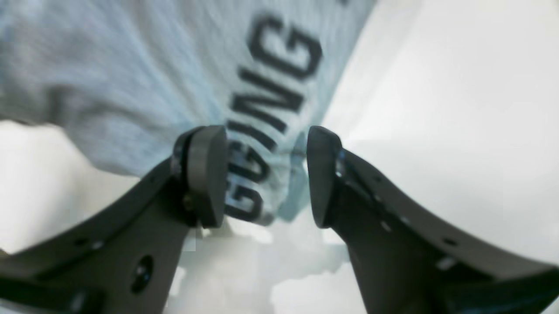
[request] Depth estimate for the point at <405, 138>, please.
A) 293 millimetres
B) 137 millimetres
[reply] B) 137 millimetres
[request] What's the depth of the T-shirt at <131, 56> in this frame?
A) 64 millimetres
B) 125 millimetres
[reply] B) 125 millimetres
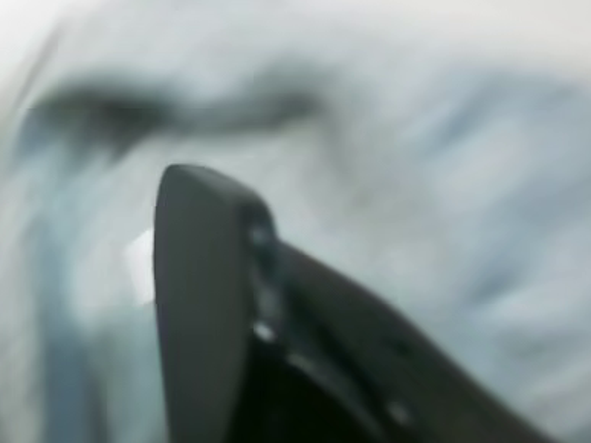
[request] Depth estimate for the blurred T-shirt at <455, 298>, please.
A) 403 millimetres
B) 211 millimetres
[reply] B) 211 millimetres
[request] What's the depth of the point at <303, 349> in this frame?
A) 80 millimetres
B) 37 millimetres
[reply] A) 80 millimetres
